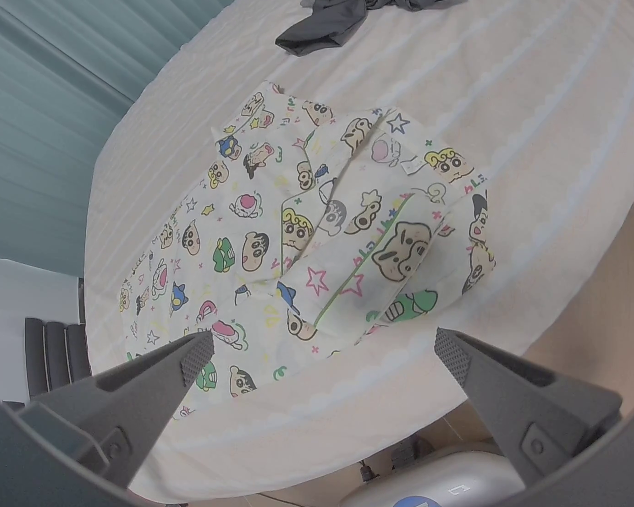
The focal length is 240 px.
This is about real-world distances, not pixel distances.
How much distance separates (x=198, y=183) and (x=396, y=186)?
33.7 centimetres

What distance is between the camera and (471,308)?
18.0 centimetres

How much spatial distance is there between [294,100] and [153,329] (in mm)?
419

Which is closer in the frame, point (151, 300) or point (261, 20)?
point (151, 300)

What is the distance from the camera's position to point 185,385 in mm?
75

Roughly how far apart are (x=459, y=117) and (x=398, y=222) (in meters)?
0.148

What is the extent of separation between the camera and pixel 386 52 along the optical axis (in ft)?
0.861

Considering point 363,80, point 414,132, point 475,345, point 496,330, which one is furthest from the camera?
point 363,80

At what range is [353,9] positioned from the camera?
0.947 feet

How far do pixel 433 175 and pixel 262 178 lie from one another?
206 mm

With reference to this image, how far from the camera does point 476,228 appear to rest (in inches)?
7.03

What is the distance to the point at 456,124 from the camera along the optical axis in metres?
0.211

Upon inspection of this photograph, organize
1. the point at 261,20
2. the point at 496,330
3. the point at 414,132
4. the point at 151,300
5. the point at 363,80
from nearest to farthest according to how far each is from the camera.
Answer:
the point at 496,330
the point at 414,132
the point at 363,80
the point at 151,300
the point at 261,20

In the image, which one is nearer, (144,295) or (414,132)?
(414,132)

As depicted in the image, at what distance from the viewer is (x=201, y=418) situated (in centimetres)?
27.3

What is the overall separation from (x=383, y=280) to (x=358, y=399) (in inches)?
4.60

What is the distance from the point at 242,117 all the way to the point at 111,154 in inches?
34.88

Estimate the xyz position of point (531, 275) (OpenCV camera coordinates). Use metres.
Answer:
(0.184, 0.026, 0.162)

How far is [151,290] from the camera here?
0.374 m

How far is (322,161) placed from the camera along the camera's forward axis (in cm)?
26.0

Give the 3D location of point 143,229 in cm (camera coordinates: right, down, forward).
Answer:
(-38.1, -4.2, 44.6)

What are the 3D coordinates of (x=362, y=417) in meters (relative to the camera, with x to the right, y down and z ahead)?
(0.042, 0.157, 0.203)

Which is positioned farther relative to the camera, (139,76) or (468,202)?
(139,76)
